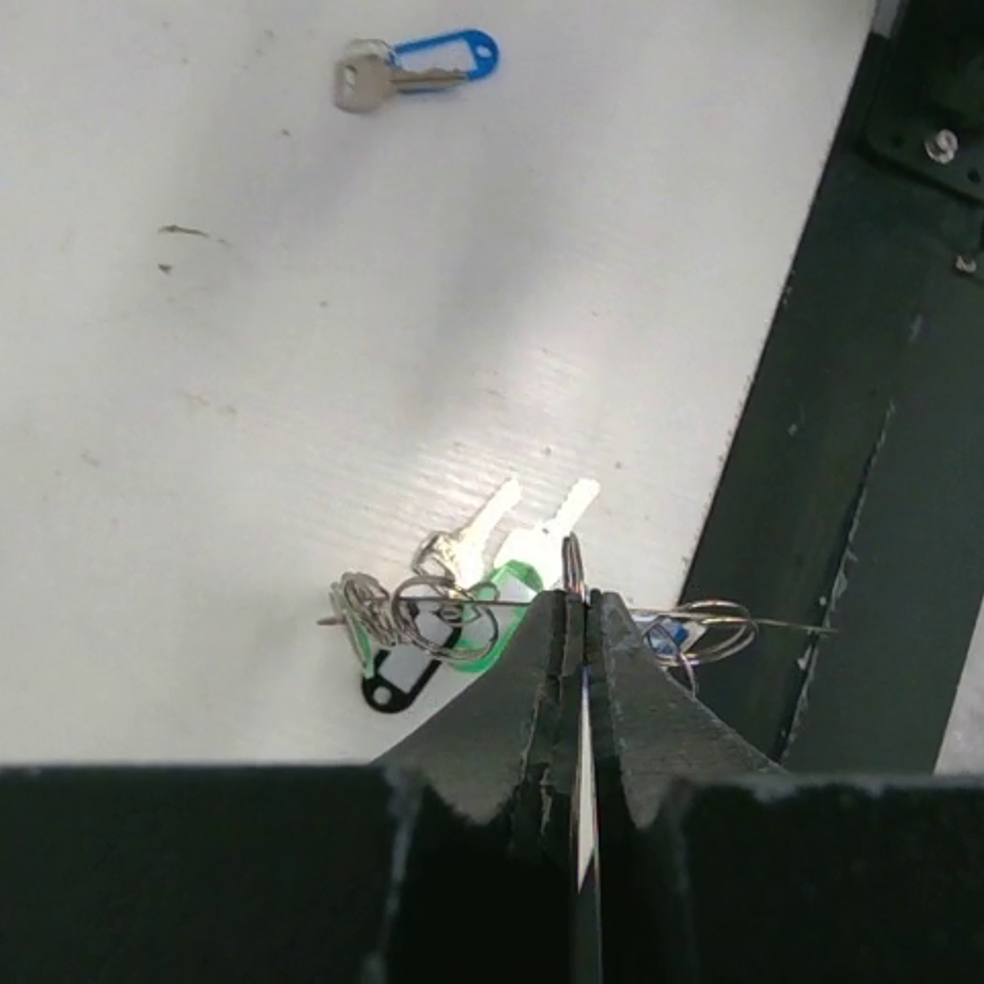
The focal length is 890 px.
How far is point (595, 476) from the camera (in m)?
0.361
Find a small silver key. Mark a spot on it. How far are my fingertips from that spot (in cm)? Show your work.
Where the fingertips would meet: pixel (587, 606), depth: about 14.9 cm
Small silver key: pixel (370, 80), depth: about 36.5 cm
Ahead = object depth - fingertip depth = 36.5 - 14.9 = 21.6 cm
Right of the fingertips: about -9.2 cm
Down from the fingertips: about -18.9 cm
Total distance = sqrt(ahead^2 + right^2 + down^2) = sqrt(21.6^2 + (-9.2)^2 + (-18.9)^2) = 30.1 cm
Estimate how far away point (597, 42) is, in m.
0.386
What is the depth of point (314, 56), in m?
0.363
